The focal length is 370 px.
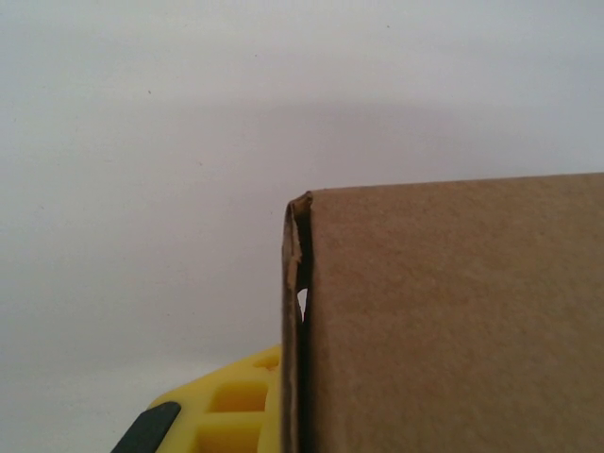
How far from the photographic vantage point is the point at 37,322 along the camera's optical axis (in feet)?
0.557

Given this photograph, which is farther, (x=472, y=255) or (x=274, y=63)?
(x=274, y=63)

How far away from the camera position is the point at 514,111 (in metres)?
0.284

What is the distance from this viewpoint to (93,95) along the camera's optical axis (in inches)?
8.67

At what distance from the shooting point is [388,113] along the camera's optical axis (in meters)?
0.258

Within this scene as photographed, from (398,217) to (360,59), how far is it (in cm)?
23.5

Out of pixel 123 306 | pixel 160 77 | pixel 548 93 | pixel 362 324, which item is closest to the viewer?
pixel 362 324

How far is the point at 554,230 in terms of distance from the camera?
73mm

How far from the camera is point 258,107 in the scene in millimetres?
240

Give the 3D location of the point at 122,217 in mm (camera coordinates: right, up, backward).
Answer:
(-94, 5, -196)

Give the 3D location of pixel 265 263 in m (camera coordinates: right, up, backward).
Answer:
(-0.018, -0.020, -0.200)

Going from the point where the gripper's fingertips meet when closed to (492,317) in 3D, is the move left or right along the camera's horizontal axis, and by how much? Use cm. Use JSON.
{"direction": "right", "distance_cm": 3.1}

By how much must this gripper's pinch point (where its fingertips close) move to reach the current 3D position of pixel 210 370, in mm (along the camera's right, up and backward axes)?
(-44, -34, -82)

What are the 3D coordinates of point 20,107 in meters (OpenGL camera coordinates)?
(-0.159, 0.068, -0.209)

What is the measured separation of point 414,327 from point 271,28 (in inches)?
10.46

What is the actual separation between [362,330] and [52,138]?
0.217 meters

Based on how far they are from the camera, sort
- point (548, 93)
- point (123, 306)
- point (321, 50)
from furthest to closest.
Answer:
point (548, 93)
point (321, 50)
point (123, 306)

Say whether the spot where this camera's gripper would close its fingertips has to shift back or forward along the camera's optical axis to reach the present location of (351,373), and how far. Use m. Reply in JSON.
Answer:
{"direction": "back", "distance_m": 0.036}

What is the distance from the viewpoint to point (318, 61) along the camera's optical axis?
265mm

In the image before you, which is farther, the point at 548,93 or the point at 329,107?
the point at 548,93

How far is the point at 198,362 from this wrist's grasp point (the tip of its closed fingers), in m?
0.101

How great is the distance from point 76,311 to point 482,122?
0.287 meters

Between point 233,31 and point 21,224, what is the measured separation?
18.3 centimetres

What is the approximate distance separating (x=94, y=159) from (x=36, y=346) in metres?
0.100

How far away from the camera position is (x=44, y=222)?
0.187 m

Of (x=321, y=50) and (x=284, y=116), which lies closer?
(x=284, y=116)

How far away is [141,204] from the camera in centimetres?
20.0
